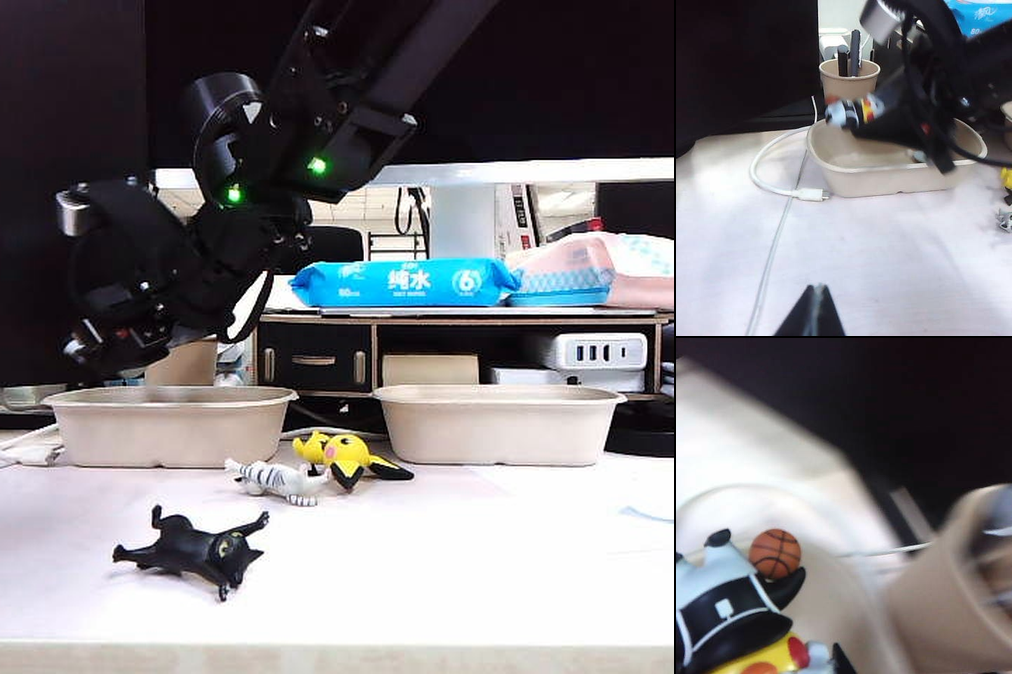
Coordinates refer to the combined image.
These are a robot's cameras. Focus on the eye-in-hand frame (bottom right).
**Question:** distance from fingertips to the glossy plastic doll at x=735, y=638 in centimeters? Round it.
**Answer:** 2 cm

